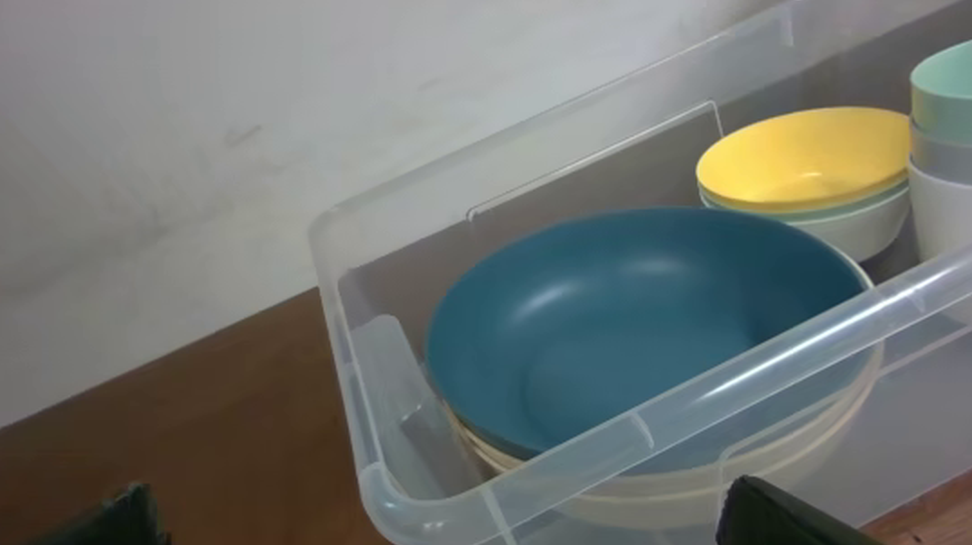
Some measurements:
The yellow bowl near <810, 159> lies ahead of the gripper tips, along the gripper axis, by 33.4 cm.
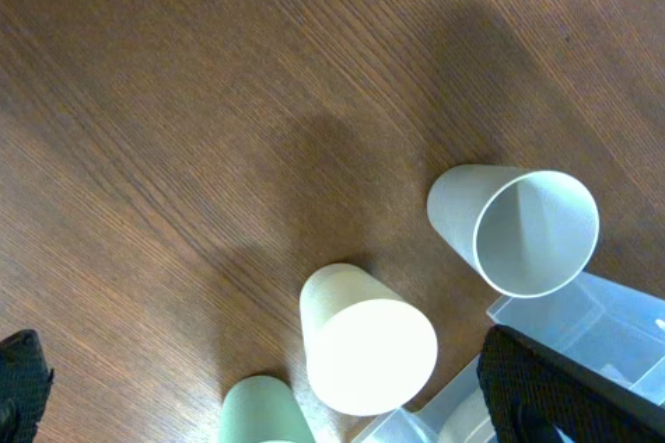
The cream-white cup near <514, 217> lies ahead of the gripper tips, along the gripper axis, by 20.9 cm.
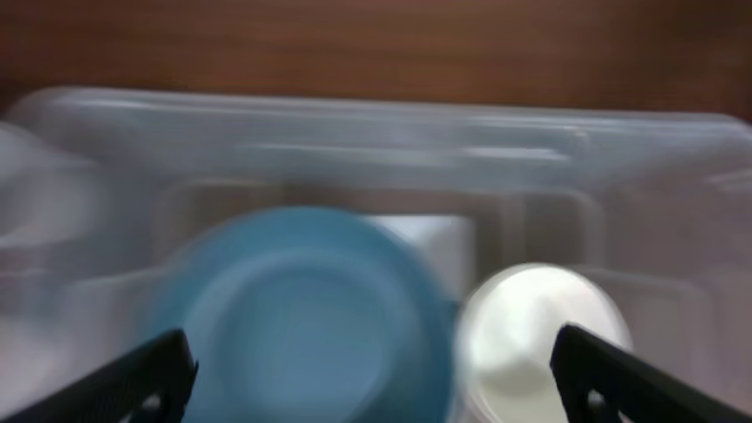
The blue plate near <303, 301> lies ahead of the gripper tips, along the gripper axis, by 15.1 cm.
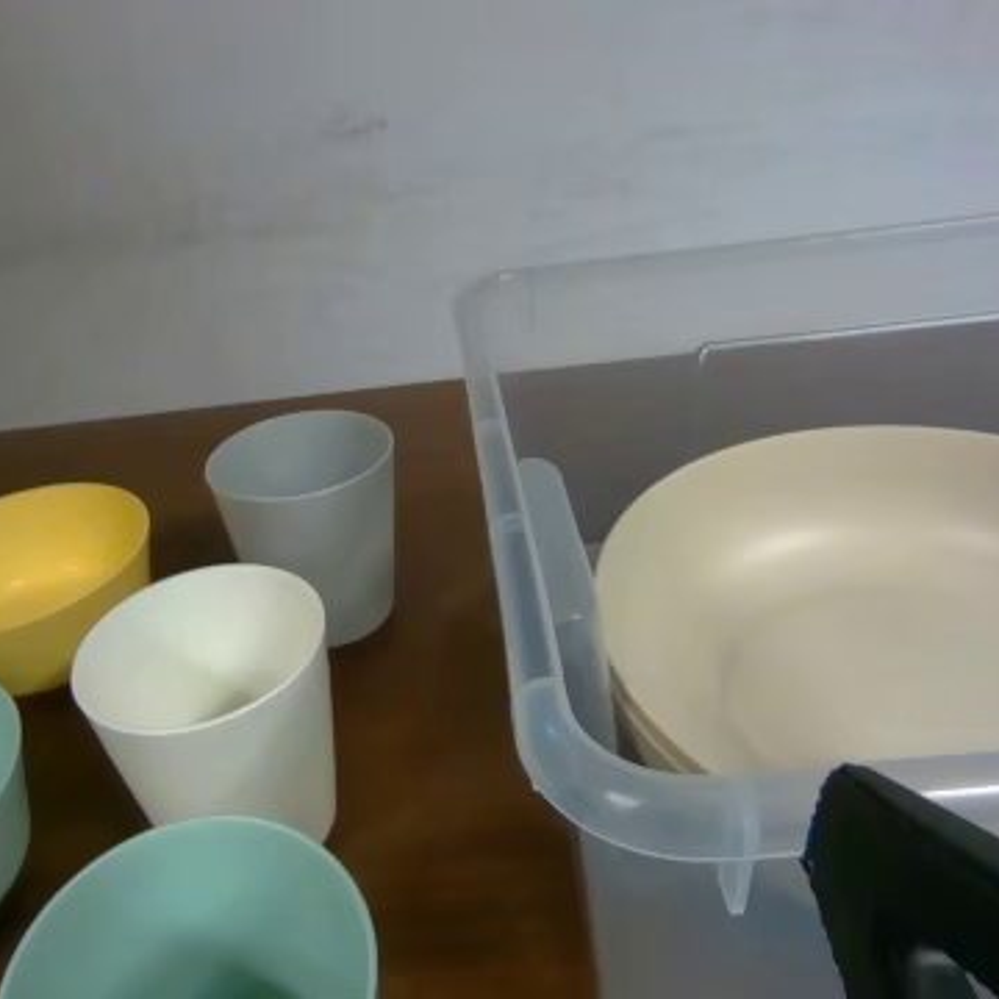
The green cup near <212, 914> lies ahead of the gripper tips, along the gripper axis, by 7.9 cm.
